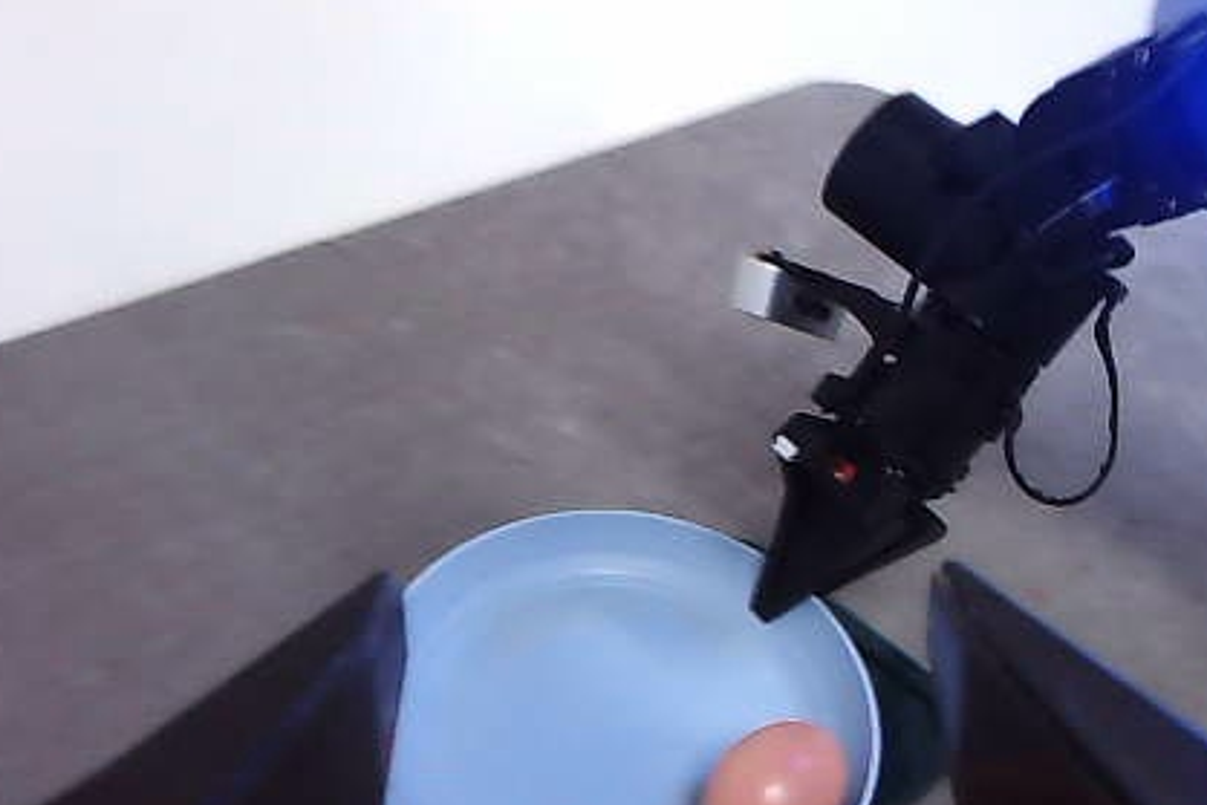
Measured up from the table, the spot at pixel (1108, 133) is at 0.27 metres.
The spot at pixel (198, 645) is 0.00 metres above the table.
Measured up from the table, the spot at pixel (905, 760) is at 0.00 metres.
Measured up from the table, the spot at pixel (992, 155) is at 0.24 metres.
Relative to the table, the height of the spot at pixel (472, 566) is 0.03 metres.
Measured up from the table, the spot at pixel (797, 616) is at 0.02 metres.
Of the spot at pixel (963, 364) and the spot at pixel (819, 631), the spot at pixel (819, 631) is lower.
